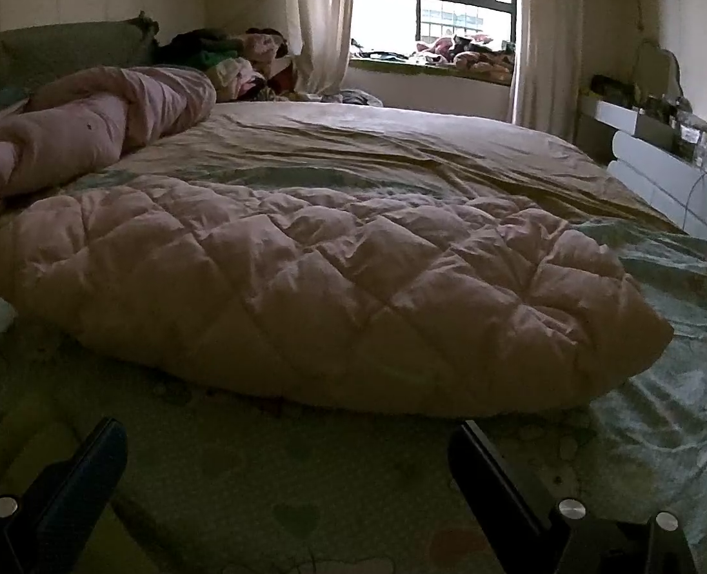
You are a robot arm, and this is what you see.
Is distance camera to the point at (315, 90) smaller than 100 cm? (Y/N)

N

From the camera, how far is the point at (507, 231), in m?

0.327

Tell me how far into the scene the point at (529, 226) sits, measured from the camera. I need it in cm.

34.1

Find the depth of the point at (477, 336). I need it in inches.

9.0

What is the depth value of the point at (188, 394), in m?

0.263

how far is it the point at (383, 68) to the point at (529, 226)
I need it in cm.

282.0

